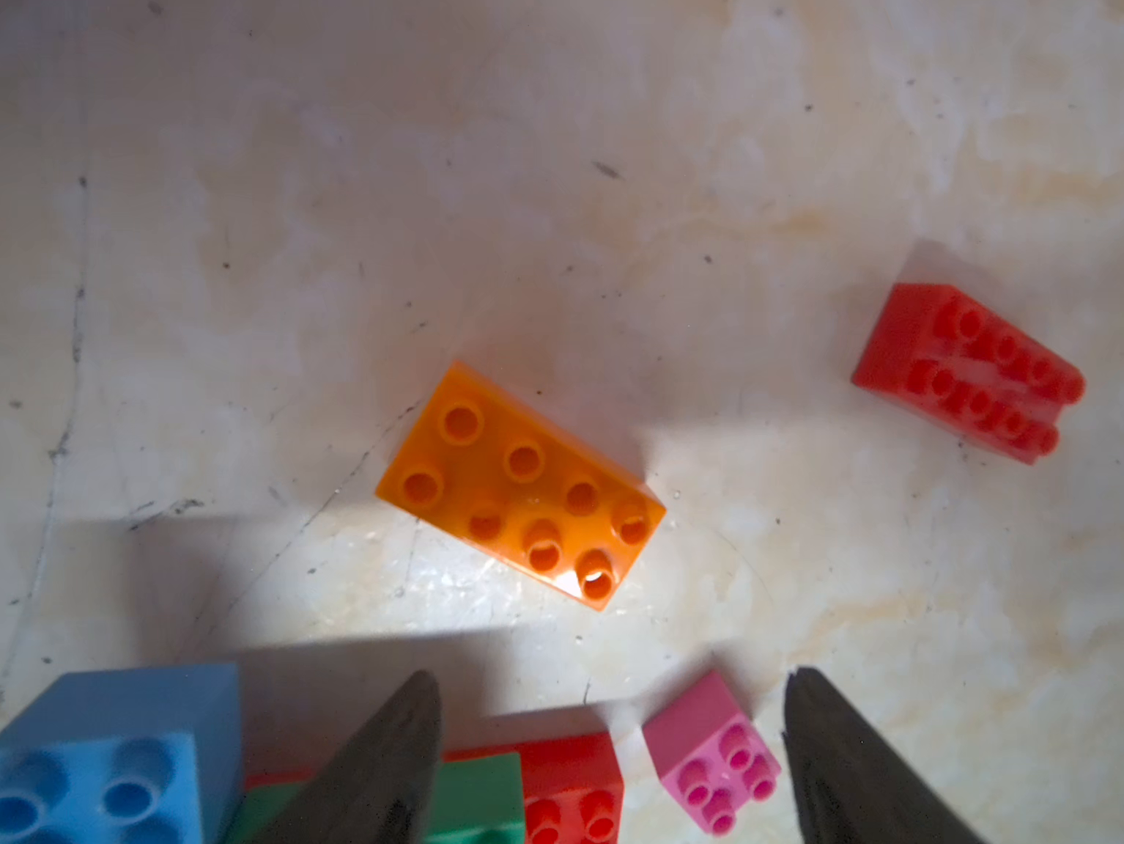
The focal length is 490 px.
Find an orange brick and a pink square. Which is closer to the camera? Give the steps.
Orange brick: pixel (489, 473), depth: about 11.3 cm
Pink square: pixel (718, 769), depth: about 15.4 cm
Compare the depths: 11.3 < 15.4
Closer to the camera: orange brick
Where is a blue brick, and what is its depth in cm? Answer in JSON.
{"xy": [113, 769], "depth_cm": 9.0}
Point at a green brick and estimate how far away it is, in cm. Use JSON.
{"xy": [479, 797], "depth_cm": 12.3}
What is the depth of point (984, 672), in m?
0.20
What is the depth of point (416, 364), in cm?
12.1
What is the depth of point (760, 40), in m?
0.12
